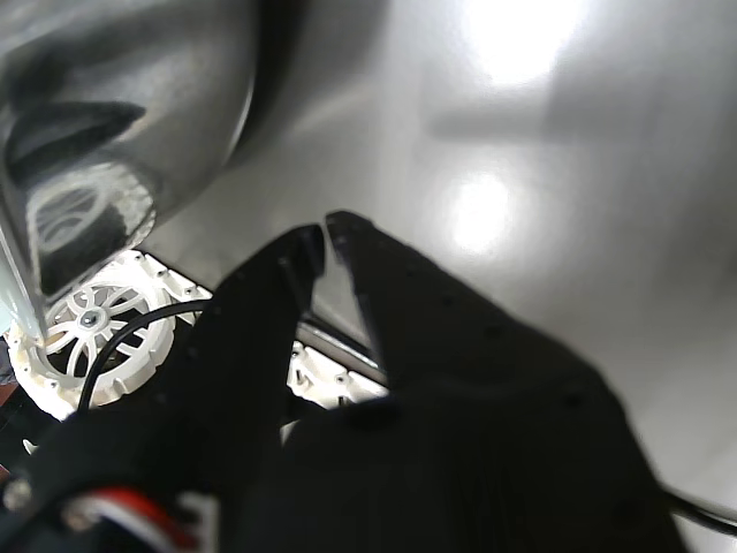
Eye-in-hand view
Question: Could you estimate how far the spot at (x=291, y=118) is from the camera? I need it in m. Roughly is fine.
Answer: Maybe 0.16 metres.

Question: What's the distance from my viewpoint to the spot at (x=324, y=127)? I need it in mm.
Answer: That's 151 millimetres.

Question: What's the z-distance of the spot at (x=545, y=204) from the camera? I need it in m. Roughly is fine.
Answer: Estimated at 0.12 metres.

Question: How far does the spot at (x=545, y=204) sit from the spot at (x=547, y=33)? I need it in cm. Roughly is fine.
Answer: Roughly 5 centimetres in a straight line.

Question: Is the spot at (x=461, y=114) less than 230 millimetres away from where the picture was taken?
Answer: yes

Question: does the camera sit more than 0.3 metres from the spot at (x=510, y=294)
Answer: no

